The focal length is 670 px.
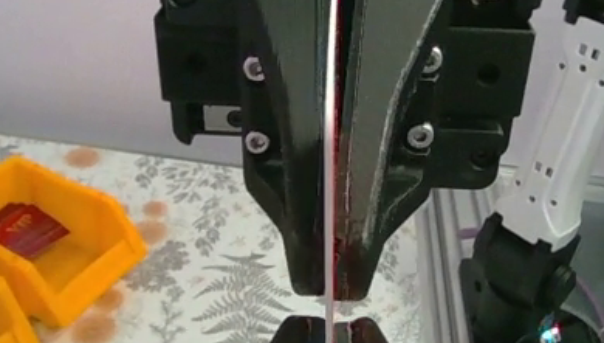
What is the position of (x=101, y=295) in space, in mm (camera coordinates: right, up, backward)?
(-201, -122, -689)

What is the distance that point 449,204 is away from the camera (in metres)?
0.866

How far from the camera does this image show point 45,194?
71.7 cm

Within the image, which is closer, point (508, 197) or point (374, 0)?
point (374, 0)

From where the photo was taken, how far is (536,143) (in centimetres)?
55.8

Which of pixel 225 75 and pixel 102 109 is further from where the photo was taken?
pixel 102 109

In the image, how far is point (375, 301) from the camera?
0.716 metres

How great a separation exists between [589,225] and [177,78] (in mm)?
781

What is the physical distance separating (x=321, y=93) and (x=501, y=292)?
0.553m

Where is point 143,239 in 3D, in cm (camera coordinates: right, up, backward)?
(-17.6, -7.4, -75.9)

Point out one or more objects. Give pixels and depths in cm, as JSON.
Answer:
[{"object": "red card", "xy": [19, 227], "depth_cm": 70.8}]

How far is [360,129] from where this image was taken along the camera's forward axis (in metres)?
0.126

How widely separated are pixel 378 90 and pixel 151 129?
0.852 m

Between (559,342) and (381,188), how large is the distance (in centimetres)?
64.0

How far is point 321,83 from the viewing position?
0.132 meters

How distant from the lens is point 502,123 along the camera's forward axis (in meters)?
0.188

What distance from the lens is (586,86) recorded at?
51.1cm

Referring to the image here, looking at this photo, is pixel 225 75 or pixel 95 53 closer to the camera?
pixel 225 75
